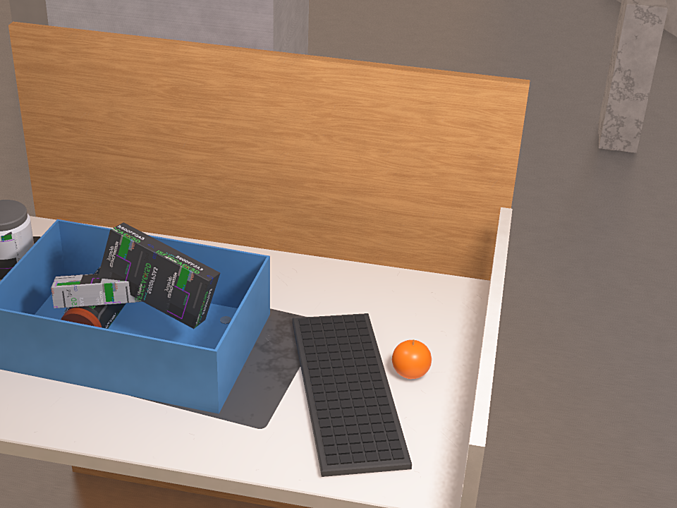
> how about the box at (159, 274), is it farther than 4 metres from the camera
No.
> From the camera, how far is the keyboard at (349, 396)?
It's 1.61 metres away.
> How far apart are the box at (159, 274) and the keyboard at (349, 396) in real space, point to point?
It comes to 0.35 metres.
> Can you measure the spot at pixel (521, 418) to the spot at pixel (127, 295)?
Close to 1.52 metres.
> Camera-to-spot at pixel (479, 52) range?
It's about 5.00 metres away.
